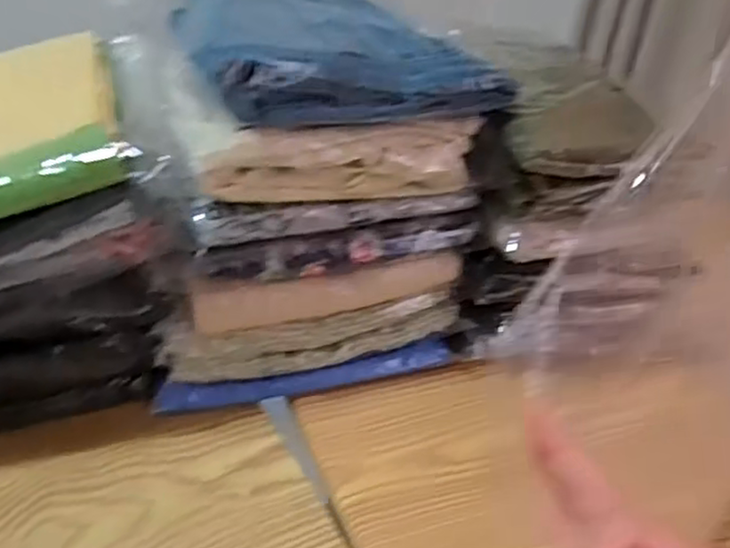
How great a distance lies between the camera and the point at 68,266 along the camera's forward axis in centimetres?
48.4

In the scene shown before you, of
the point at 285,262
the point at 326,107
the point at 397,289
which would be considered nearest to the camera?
the point at 326,107

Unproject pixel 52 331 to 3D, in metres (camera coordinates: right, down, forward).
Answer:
(-0.234, 0.044, 0.496)

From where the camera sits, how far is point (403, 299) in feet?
1.961

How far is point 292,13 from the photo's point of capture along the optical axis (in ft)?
1.646

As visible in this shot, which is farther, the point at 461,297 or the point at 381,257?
the point at 461,297

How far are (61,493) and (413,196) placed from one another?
1.157ft

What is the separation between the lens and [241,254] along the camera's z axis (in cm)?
51.3

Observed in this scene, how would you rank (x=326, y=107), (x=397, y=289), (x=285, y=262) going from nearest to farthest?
(x=326, y=107), (x=285, y=262), (x=397, y=289)

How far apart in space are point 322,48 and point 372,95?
4.4 cm

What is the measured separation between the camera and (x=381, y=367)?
629 millimetres

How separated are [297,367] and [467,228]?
189 millimetres

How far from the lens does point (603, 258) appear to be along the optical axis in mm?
586

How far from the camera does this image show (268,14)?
0.498 meters

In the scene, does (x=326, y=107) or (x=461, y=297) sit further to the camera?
(x=461, y=297)

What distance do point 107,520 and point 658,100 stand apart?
1463 millimetres

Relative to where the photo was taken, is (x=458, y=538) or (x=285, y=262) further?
(x=285, y=262)

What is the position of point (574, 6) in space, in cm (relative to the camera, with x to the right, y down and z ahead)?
(48.1, -60.5, 169.5)

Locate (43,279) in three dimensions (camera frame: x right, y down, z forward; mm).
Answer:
(-229, 5, 475)

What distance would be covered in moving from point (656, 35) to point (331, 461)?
1335mm

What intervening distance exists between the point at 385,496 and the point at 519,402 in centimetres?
15.6

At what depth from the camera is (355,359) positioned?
621 millimetres

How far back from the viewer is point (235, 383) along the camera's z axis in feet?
1.908
